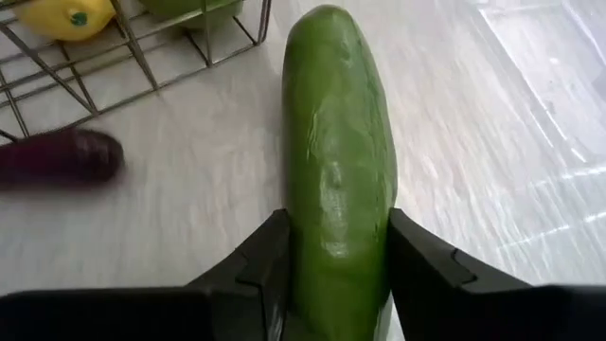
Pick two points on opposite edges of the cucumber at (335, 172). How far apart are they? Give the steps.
True size ~ 3.8 cm
Endpoints: (287, 175), (395, 170)
Apparent size = sqrt((395 - 287)**2 + (175 - 170)**2) = 108 px
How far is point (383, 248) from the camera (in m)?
0.091
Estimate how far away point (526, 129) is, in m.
0.174
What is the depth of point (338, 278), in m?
0.085
